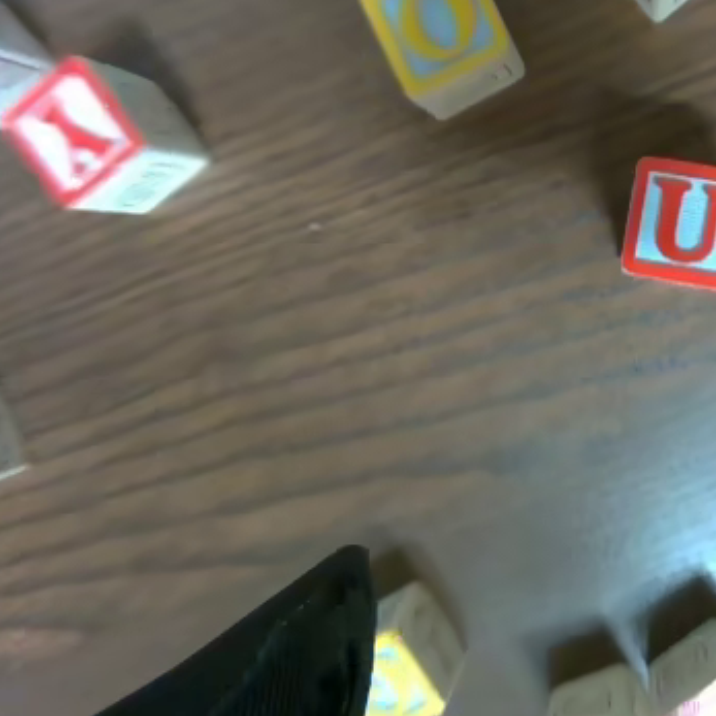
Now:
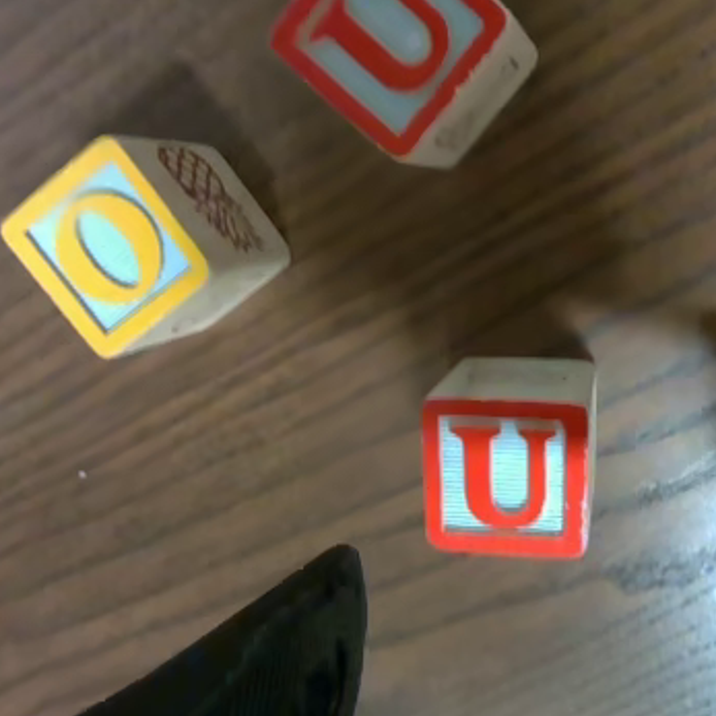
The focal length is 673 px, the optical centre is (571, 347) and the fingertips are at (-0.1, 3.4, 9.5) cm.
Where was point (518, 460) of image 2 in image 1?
[699, 212]
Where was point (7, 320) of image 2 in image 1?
[286, 96]
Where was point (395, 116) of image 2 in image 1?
out of view
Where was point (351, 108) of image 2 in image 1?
out of view
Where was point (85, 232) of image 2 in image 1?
[423, 1]
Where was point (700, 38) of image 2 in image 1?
out of view
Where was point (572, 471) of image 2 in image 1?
out of view
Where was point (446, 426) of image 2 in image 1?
[653, 179]
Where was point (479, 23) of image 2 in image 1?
out of view
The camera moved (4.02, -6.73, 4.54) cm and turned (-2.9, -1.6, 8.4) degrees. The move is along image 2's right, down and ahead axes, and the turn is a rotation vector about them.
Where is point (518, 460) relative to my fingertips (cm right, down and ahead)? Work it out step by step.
In image 1: (699, 212)
Lens distortion: small
Without the rotation = (699, 212) rotated by (2.9, 1.6, -8.4) degrees = (696, 156)
Disparity in y = 156 - 460 = -304 px
Pixels from centre = 156 - 347 = -191 px
Depth = (focal length · move down - pixels from centre · move ahead) / disparity = (673 · (-6.73) - (-191) · 4.54) / (-304) = (-4529.29 - (-867.14)) / (-304) = -3662.15 / (-304) = 12.0 cm
Right of the camera = (x - centre x) · depth / focal length = (518 - 571) · 12.0 / 673 = -0.9 cm
Down from the camera = (y - centre y) · depth / focal length = (460 - 347) · 12.0 / 673 = 2.0 cm
Offset = (right, down, depth) - fingertips = (-0.9, 2.0, 12.0) - (-0.1, 3.4, 9.5) = (-0.8, -1.4, 2.5) cm
Would the fingertips close on that exact spot? no
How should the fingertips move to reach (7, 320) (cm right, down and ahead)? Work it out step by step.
In image 1: (286, 96)
Lens distortion: small
Without the rotation = (286, 96) rotated by (2.9, 1.6, -8.4) degrees = (267, 104)
Disparity in x = 267 - 7 = 260 px
Pixels from centre = 267 - 571 = -304 px
Depth = (focal length · move right - pixels from centre · move ahead) / disparity = (673 · 4.02 - (-304) · 4.54) / 260 = (2705.46 - (-1380.16)) / 260 = 4085.62 / 260 = 15.7 cm
Right of the camera ≈ -13.4 cm
Down from the camera ≈ -0.6 cm
Offset = (right, down, depth) - fingertips = (-13.4, -0.6, 15.7) - (-0.1, 3.4, 9.5) = (-13.3, -4.0, 6.2) cm
Would the fingertips close on that exact spot? no
